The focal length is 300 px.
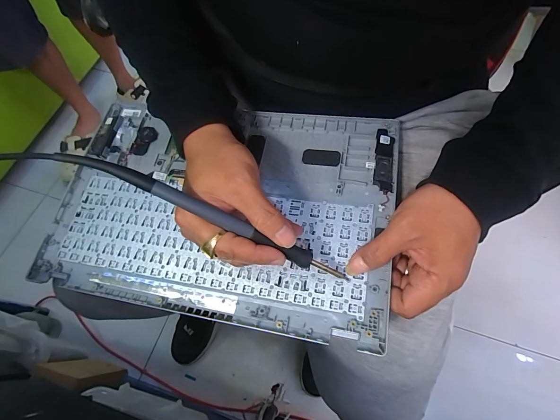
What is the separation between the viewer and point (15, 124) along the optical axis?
3.673ft

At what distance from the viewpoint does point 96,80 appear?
1264mm

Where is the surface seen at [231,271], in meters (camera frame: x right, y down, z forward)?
(-0.047, 0.060, 0.291)

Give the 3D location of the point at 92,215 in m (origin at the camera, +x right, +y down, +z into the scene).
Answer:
(-0.211, 0.007, 0.337)

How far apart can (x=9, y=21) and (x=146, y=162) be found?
2.802 ft

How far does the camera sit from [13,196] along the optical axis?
3.355ft

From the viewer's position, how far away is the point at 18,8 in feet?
2.72

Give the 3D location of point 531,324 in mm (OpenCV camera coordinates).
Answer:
(775, 354, 926)

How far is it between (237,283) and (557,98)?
306 millimetres

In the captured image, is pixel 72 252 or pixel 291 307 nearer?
pixel 291 307

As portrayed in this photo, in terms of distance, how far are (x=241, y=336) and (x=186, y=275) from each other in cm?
61.4

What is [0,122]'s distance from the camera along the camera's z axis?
1.06 meters

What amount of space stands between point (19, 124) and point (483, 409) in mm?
1815

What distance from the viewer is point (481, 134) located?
259mm

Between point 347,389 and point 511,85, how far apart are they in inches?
13.30

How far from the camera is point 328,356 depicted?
32.4 cm

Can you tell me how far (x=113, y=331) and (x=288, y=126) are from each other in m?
0.81

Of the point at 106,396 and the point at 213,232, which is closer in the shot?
the point at 213,232

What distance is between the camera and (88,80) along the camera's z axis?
1257 mm

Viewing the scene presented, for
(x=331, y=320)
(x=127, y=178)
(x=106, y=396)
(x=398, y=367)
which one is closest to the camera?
(x=127, y=178)

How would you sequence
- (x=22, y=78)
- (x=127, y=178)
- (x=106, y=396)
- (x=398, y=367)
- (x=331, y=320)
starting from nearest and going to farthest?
1. (x=127, y=178)
2. (x=331, y=320)
3. (x=398, y=367)
4. (x=106, y=396)
5. (x=22, y=78)

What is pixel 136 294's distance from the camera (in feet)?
0.97

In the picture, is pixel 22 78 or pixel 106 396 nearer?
pixel 106 396
